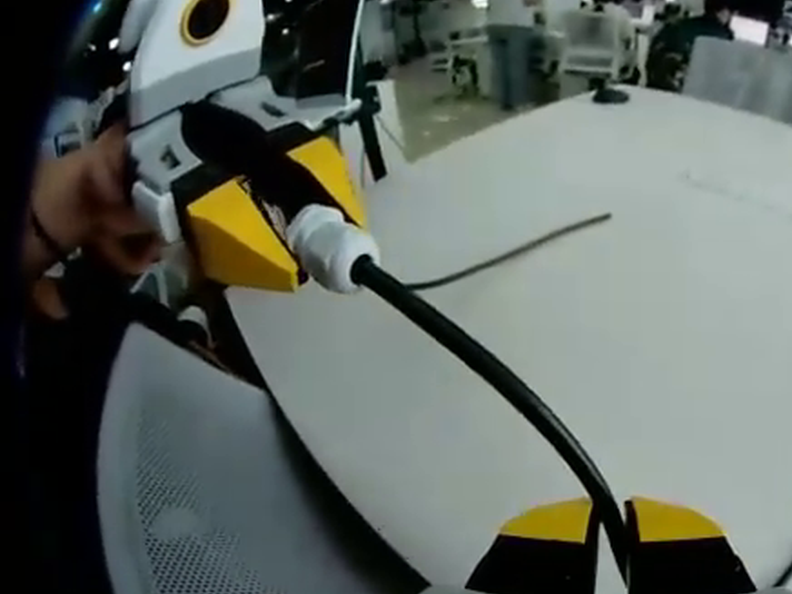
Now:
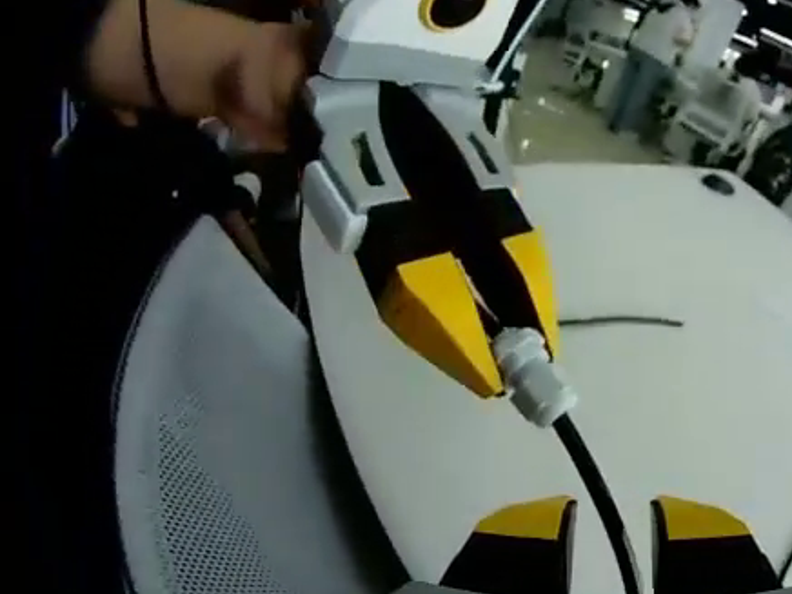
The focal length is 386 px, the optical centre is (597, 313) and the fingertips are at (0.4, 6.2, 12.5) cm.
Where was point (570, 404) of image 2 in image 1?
[363, 247]
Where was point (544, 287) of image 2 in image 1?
[334, 173]
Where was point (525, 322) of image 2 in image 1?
[313, 202]
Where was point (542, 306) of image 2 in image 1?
[335, 188]
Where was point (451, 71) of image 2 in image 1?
[230, 69]
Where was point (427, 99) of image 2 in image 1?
[219, 99]
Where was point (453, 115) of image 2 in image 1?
[242, 99]
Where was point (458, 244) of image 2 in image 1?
[246, 172]
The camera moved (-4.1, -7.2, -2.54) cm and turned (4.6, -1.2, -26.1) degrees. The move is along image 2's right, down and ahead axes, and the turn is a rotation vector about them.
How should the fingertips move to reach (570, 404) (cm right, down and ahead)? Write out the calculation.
In image 1: (363, 247)
Lens distortion: too large to triangulate
Depth ≈ 11.8 cm
Right of the camera = (x - centre x) * depth / focal length = (570 - 597) * 11.8 / 386 = -0.8 cm
Down from the camera = (y - centre y) * depth / focal length = (404 - 313) * 11.8 / 386 = 2.8 cm
From the fingertips = (right, down, depth) - fingertips = (-0.8, 2.8, 11.8) - (0.4, 6.2, 12.5) = (-1.2, -3.4, -0.7) cm
Would closing now pinch that exact spot? no
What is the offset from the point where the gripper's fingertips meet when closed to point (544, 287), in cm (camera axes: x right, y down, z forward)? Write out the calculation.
In image 1: (334, 173)
Lens distortion: too large to triangulate
Depth ≈ 13.9 cm
Right of the camera = (x - centre x) * depth / focal length = (544 - 597) * 13.9 / 386 = -1.9 cm
Down from the camera = (y - centre y) * depth / focal length = (287 - 313) * 13.9 / 386 = -0.9 cm
From the fingertips = (right, down, depth) - fingertips = (-1.9, -0.9, 13.9) - (0.4, 6.2, 12.5) = (-2.3, -7.1, 1.4) cm
Would closing now pinch that exact spot? no
